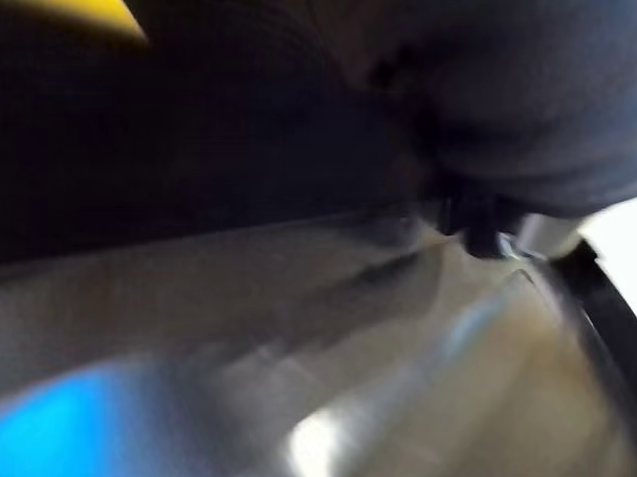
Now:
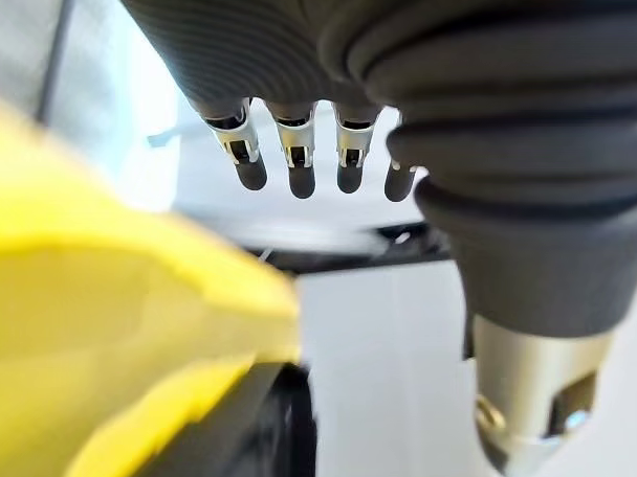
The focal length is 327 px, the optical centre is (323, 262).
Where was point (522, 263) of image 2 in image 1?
on the gripper
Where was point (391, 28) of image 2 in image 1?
on the gripper
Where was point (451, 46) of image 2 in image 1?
on the gripper
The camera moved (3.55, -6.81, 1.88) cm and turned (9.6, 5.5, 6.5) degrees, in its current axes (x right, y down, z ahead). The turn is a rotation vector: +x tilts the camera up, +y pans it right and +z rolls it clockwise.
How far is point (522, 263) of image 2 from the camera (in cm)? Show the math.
In image 1: it moves with the camera, so can't triangulate
Depth ~ 5.5 cm
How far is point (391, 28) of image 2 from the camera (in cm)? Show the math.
In image 1: it moves with the camera, so can't triangulate
Depth ~ 4.8 cm
